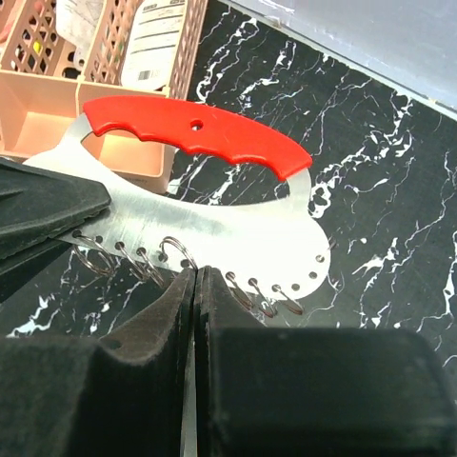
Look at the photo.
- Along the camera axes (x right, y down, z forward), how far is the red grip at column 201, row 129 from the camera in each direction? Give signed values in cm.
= (-0.8, -4.9, 17.8)
